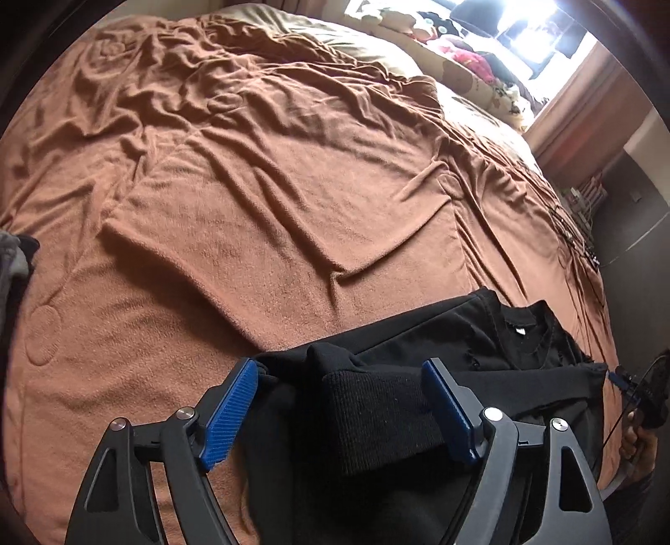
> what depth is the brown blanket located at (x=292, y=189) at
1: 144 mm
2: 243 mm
2
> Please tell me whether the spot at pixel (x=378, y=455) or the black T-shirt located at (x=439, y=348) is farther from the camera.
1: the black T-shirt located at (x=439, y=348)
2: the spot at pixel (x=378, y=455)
1
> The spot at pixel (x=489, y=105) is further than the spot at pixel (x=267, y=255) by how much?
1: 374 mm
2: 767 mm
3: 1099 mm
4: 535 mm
2
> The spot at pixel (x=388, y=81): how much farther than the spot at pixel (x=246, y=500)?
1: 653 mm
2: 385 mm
2
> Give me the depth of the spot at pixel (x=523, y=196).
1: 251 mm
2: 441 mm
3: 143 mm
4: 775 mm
2
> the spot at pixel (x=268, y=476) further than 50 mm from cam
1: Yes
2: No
1
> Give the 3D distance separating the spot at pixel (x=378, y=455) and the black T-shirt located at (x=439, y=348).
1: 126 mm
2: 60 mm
1
